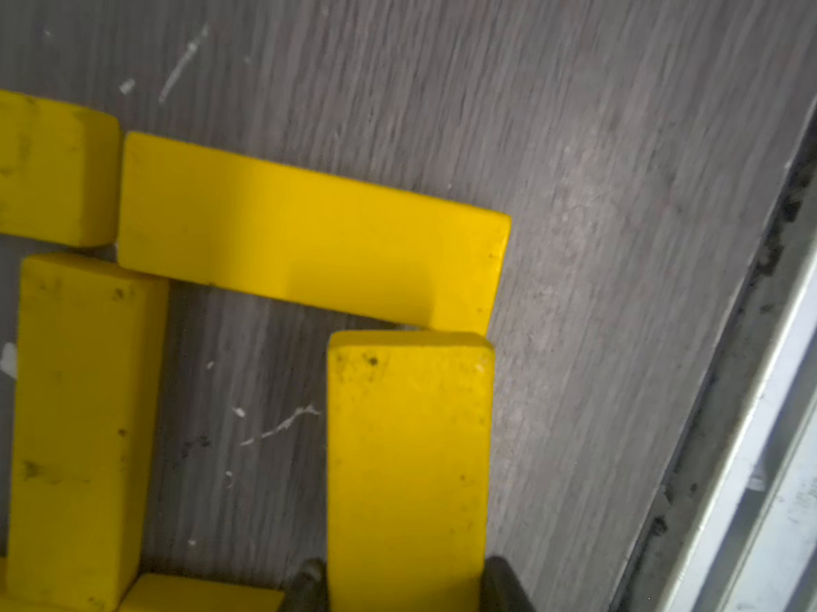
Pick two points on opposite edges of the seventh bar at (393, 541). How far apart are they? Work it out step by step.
Actual size: about 2.6 cm
Edges: (328, 541), (485, 541)
Size in the image = 485 - 328 = 157 px
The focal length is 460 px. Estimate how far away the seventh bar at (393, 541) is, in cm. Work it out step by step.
Depth = focal length * actual size / size in the image = 460 * 2.6 / 157 = 7.6 cm
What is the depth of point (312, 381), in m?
0.129
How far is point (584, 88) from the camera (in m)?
0.116
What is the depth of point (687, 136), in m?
0.119
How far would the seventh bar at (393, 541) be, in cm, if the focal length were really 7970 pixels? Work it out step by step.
Depth = focal length * actual size / size in the image = 7970 * 2.6 / 157 = 132.0 cm
